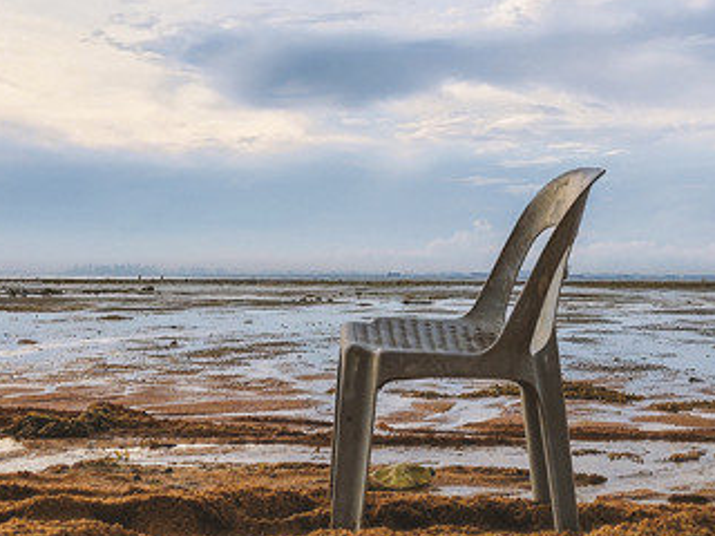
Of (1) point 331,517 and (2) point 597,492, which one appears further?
(2) point 597,492

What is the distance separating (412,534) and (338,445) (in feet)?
1.64

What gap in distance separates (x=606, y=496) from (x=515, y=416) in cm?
305

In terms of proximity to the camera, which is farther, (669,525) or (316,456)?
(316,456)

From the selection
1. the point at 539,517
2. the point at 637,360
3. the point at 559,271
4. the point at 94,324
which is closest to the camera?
the point at 559,271

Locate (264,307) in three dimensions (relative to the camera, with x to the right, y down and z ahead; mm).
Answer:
(-2795, 1132, 29862)

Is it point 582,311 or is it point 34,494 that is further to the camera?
point 582,311

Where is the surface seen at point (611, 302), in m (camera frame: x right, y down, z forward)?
(9.05, 1.18, 35.19)

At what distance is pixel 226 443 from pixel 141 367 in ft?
18.4

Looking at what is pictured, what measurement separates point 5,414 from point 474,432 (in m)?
3.85

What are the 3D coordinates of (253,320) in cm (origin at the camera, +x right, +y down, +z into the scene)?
(-234, 115, 2234)

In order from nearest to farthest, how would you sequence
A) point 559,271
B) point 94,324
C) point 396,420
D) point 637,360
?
point 559,271 < point 396,420 < point 637,360 < point 94,324

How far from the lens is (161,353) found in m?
14.0

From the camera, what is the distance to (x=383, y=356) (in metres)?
3.71

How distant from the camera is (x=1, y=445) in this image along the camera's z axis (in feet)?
22.7

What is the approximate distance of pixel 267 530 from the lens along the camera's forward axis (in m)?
4.54

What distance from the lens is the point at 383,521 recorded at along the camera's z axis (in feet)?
14.9

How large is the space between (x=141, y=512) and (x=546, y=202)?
2.32 meters

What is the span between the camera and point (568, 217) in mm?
3644

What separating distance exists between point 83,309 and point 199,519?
24352 mm

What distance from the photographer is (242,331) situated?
736 inches

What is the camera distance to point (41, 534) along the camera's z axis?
4053 millimetres

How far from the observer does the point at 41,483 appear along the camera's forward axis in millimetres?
5453
